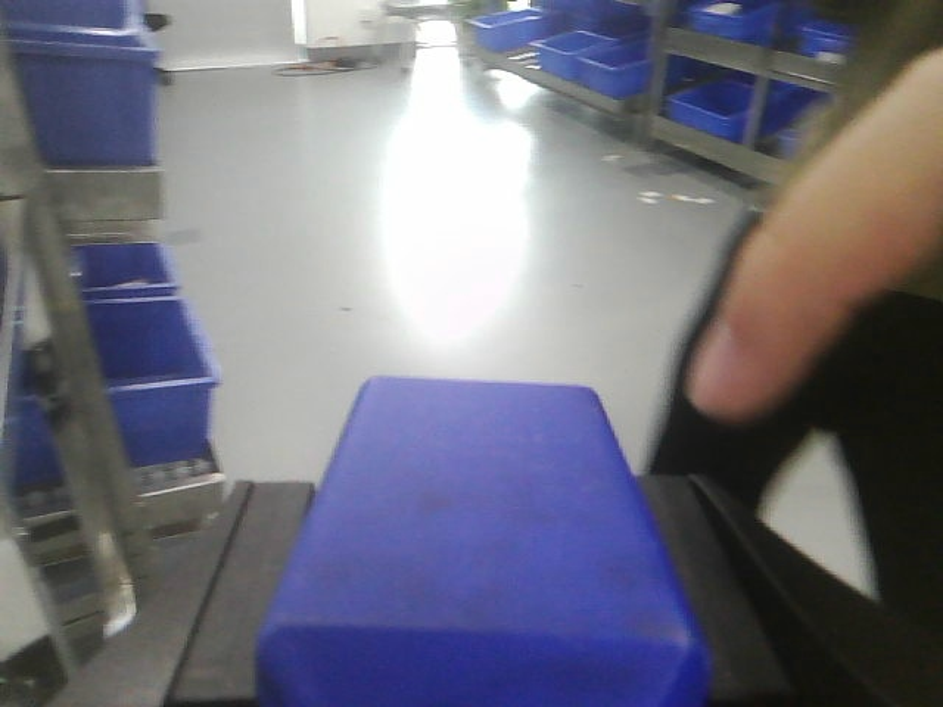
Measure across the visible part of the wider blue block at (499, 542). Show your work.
Physical span ≈ 4.1 cm
Opposite edges: (296, 542), (660, 542)
Apparent span = 660 − 296 = 364 px
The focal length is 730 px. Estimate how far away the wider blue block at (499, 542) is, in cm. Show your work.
Distance from the camera = focal length × physical span / apparent span = 730 × 4.1 / 364 = 8.2 cm
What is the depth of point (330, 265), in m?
2.442
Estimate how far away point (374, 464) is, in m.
0.096
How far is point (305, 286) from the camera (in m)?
2.323
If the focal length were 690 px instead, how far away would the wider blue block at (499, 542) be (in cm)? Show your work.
Distance from the camera = focal length × physical span / apparent span = 690 × 4.1 / 364 = 7.8 cm
